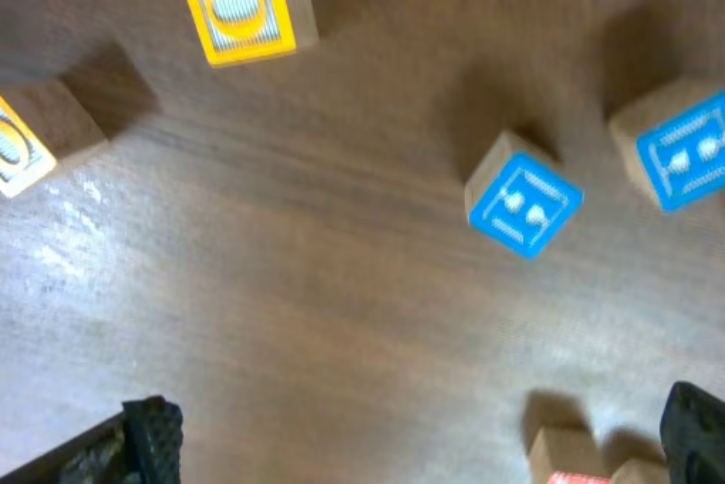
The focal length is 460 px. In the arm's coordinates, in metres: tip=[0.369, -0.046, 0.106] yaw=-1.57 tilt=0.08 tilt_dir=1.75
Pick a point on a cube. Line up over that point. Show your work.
Cube: at (680, 133)
Going straight down, the gripper lands at: (427, 213)
Error right in the image ≈ 0.080 m
Error up in the image ≈ 0.044 m
Image right, in the arm's axes = (cos(yaw), sin(yaw)) = (cos(-1.57), sin(-1.57)) = (0.001, -1.000)
Image up, in the arm's axes = (-sin(yaw), cos(yaw)) = (1.000, 0.001)
Move = error right · image right + error up · image up = 0.080 · (0.001, -1.000) + 0.044 · (1.000, 0.001) = (0.044, -0.080) m
Goal = tip + move = (0.369, -0.046) + (0.044, -0.080) = (0.413, -0.126) m
Length of the move = √(0.044² + (-0.080)²) = 0.091 m
Lined up before moving (within 0.02 m)? 0.091 ≥ 0.02, so no
